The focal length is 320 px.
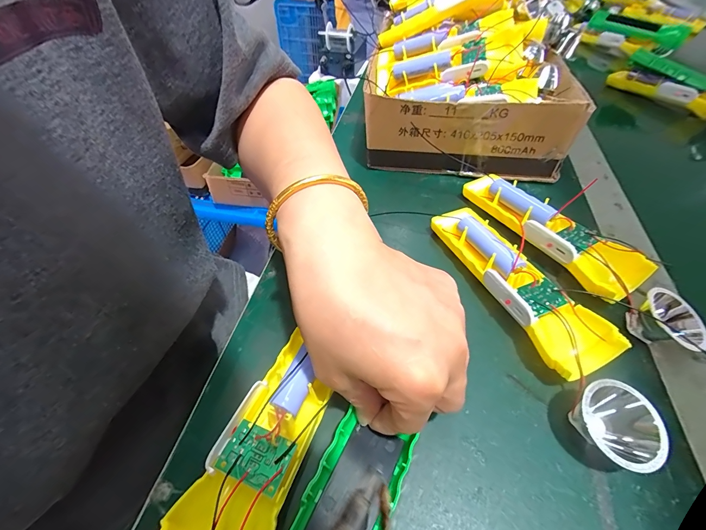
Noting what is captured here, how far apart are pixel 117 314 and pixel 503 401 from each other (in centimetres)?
23.7

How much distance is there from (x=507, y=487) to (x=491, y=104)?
0.303 metres

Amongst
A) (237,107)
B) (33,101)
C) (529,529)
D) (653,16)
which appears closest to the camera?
(33,101)

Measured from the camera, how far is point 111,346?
172 millimetres

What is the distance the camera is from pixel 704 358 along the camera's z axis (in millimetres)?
221

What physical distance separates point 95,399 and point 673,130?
74.7cm

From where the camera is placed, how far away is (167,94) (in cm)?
20.5

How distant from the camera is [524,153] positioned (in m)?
0.330

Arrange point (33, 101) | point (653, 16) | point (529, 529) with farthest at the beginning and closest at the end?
point (653, 16)
point (529, 529)
point (33, 101)

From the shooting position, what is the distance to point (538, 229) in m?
0.265

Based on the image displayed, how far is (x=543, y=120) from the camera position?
0.300 meters

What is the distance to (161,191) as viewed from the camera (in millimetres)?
201

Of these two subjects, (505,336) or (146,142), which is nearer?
(146,142)

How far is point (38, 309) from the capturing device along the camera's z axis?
0.145m

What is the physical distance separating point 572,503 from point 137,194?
0.299 m

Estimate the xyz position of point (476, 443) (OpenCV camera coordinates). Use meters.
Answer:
(0.075, 0.108, 0.192)

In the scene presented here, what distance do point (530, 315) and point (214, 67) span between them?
0.265 metres

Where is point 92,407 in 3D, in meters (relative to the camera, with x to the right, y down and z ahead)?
(-0.141, 0.077, 0.172)

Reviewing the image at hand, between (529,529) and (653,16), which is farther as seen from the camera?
(653,16)

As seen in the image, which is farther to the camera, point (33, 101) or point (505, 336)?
point (505, 336)

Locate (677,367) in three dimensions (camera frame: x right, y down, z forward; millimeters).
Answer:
(225, 71, 220)

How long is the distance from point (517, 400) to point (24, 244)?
0.275 meters

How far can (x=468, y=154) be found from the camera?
339mm
